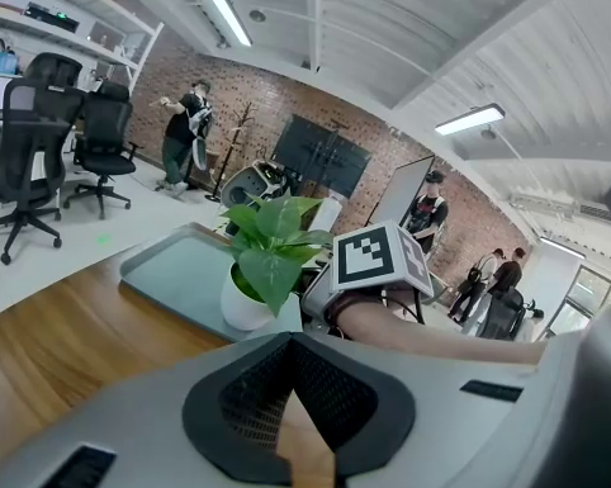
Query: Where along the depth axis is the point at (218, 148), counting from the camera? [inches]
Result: About 116.9 in from the camera.
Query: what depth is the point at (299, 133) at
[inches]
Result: About 88.9 in.
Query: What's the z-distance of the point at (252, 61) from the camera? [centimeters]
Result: Roughly 248.3 cm from the viewpoint.
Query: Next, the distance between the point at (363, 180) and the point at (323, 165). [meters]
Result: Around 1.103 m, point to point.
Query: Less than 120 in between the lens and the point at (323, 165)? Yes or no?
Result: Yes
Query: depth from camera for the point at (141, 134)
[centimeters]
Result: The depth is 275.7 cm.
